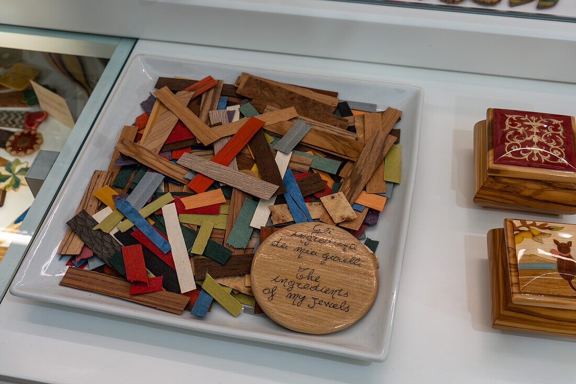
Prompt: Checking: how far is the light tan wooden disc edge at x=302, y=320 from point x=527, y=91, in centimetres? Just the number.
Response: 29.8

Prompt: In the actual world, the dark wood plank piece at x=122, y=290 is how far from point x=110, y=73, in centimetres? Just the number.
Response: 22.1

Prompt: The red wood strip at x=228, y=152 further away than the wooden round disc?
Response: yes

